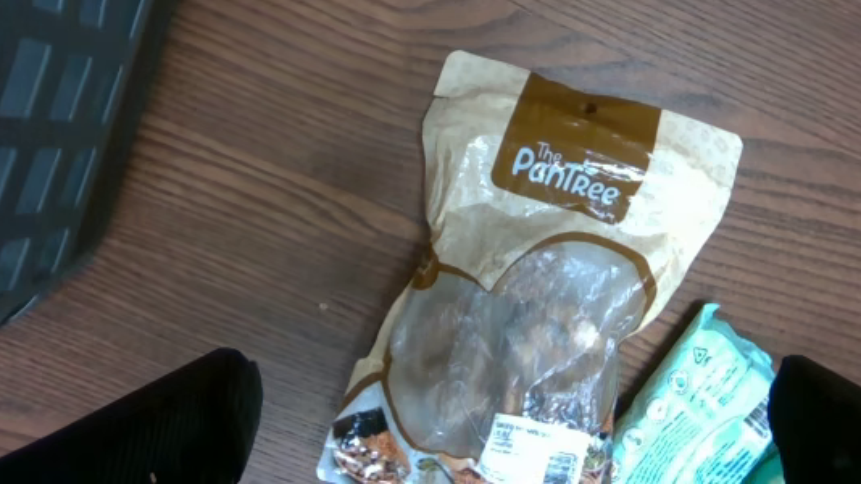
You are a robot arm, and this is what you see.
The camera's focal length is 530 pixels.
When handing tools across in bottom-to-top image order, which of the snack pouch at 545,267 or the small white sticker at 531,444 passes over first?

the small white sticker

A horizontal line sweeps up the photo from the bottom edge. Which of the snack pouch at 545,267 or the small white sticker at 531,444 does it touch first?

the small white sticker

